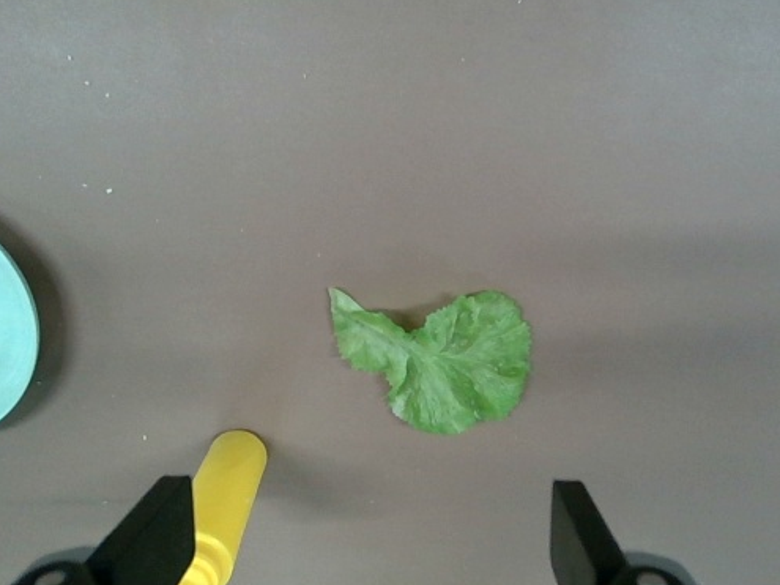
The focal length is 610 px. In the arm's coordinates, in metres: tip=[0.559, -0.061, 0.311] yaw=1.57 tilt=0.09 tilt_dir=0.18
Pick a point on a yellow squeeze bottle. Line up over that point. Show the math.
Yellow squeeze bottle: at (227, 481)
Spot straight below the gripper: (393, 266)
Gap right in the image ~ -0.121 m
Gap up in the image ~ -0.142 m
Image right, in the arm's axes = (cos(yaw), sin(yaw)) = (cos(1.57), sin(1.57)) = (0.001, 1.000)
Image up, in the arm's axes = (-sin(yaw), cos(yaw)) = (-1.000, 0.001)
Move = gap right * image right + gap up * image up = -0.121 * (0.001, 1.000) + (-0.142) * (-1.000, 0.001) = (0.142, -0.121) m
Goal = tip + move = (0.559, -0.061) + (0.142, -0.121) = (0.701, -0.182) m
Length of the move = sqrt(0.142**2 + (-0.121)**2) = 0.187 m
Lined up before the move (within 0.02 m)? 0.187 >= 0.02, so no
